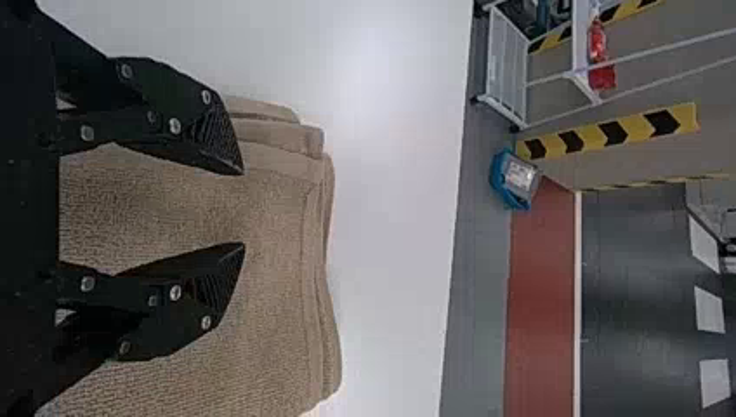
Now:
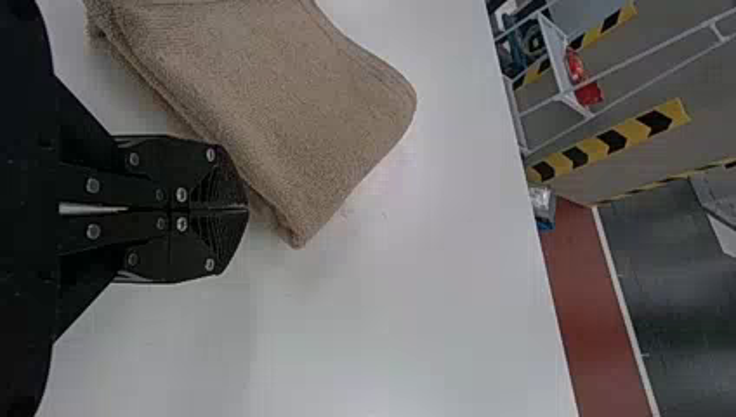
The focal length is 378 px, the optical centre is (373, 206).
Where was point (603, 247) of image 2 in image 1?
[575, 234]
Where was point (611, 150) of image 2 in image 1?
[609, 142]
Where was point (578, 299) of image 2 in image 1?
[535, 281]
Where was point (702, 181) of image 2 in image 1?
[695, 182]
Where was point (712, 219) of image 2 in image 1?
[693, 222]
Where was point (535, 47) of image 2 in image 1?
[564, 9]
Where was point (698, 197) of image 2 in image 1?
[686, 198]
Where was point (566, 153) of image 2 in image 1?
[562, 136]
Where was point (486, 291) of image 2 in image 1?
[355, 348]
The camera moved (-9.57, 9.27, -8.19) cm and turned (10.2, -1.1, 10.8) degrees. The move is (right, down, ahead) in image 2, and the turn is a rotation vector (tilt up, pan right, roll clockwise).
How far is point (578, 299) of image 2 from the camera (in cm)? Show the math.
Same point in image 1: (535, 281)
Lens distortion: small
Without the rotation = (535, 281) rotated by (-10.2, 1.1, -10.8) degrees = (570, 320)
Shift in y = 320 - 299 = 21 px
Pixels from centre = 320 - 206 = 114 px
Depth = (focal length × move down - pixels from centre × move ahead) / shift = (378 × 9.27 - 114 × (-8.19)) / 21 = (3504.06 - (-933.66)) / 21 = 4437.72 / 21 = 211.3 cm
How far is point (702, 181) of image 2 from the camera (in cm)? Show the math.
Same point in image 1: (695, 182)
Lens distortion: small
Without the rotation = (695, 182) rotated by (-10.2, 1.1, -10.8) degrees = (700, 188)
Shift in y = 188 - 181 = 7 px, too small to triangulate
Depth by eye ≈ 505.8 cm
